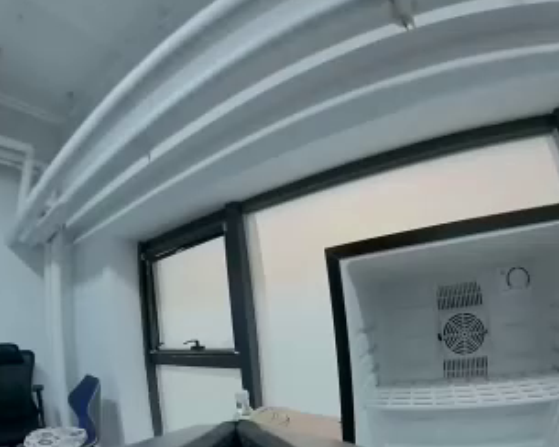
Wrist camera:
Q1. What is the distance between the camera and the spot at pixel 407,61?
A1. The depth is 103 cm.

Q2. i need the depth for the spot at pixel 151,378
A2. Roughly 165 cm from the viewpoint.

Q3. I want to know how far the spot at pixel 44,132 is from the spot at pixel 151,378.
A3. About 241 cm apart.

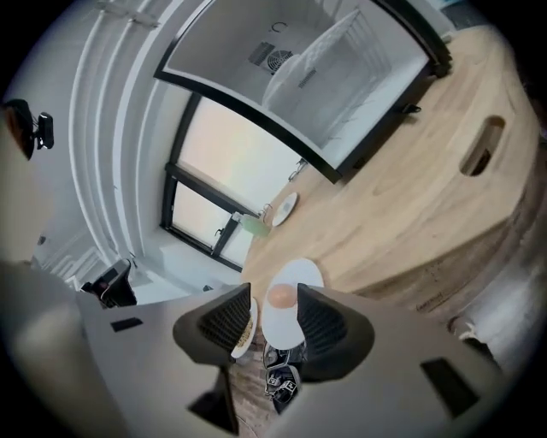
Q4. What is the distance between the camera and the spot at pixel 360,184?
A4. The depth is 21 cm.

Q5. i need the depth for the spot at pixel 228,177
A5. Roughly 112 cm from the viewpoint.

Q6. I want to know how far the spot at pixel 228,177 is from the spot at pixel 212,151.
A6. About 27 cm apart.

